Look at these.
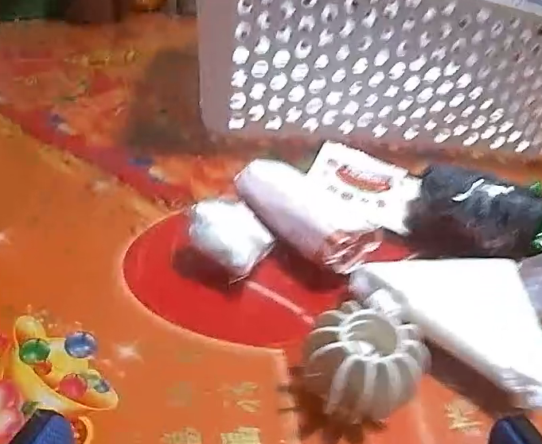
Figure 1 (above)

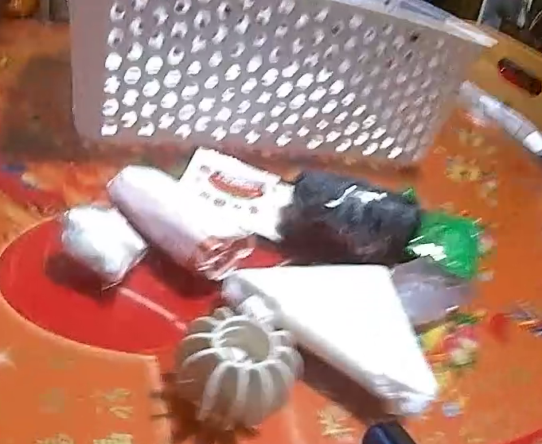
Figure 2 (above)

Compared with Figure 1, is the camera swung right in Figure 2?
yes
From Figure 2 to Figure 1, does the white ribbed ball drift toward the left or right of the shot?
right
